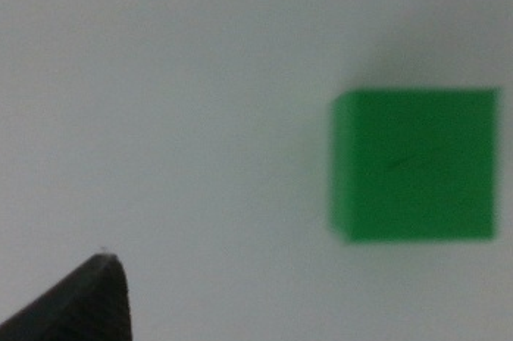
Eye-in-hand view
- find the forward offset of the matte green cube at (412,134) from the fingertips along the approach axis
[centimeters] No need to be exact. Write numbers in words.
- ten centimetres
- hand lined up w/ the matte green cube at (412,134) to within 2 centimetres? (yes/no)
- no
